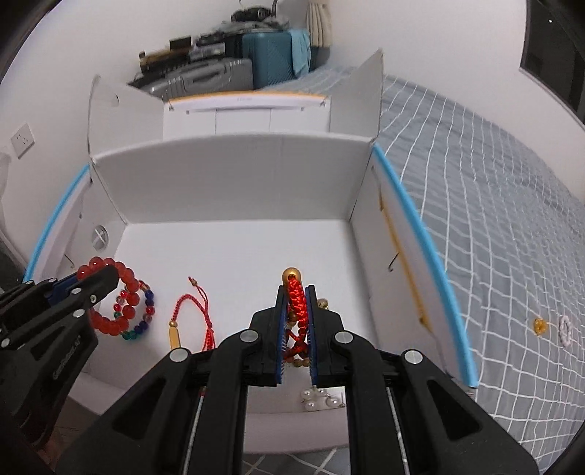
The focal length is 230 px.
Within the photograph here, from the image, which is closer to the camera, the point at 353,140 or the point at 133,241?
the point at 353,140

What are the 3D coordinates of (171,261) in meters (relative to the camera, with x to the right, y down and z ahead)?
(-0.151, 0.028, 0.237)

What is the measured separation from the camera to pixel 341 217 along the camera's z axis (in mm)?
290

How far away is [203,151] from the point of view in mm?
200

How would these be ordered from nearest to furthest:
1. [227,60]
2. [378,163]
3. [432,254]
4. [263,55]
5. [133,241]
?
[432,254] → [378,163] → [133,241] → [227,60] → [263,55]

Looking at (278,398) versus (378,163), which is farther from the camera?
(378,163)

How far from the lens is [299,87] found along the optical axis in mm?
711

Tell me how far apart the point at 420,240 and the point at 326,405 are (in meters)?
0.16

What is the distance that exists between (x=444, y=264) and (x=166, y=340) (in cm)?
34.2

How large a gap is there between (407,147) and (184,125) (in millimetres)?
512

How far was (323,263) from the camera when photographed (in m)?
0.25

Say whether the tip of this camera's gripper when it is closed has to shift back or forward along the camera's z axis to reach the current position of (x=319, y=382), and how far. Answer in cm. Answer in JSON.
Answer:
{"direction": "back", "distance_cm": 6.7}

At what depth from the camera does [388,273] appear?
186 millimetres

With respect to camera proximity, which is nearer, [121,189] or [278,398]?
[278,398]

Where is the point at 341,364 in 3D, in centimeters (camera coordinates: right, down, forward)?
(1.4, 4.2, 6.6)

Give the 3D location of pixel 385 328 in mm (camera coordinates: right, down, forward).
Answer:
(80, 84, 186)

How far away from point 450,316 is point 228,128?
441mm

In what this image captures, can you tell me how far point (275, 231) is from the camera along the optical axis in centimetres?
27.5

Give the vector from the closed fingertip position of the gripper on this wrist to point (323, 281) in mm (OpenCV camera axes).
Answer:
(26, 10, 108)

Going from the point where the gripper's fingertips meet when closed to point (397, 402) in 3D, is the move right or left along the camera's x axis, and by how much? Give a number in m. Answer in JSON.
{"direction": "right", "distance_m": 0.031}

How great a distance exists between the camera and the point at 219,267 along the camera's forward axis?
240mm

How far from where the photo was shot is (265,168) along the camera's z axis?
225 millimetres

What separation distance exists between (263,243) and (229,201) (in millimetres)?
64

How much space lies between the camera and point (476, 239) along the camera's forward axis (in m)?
0.29

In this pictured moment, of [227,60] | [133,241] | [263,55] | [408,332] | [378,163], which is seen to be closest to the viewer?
[408,332]

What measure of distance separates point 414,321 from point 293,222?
0.19 meters

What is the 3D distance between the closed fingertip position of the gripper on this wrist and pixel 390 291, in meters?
0.09
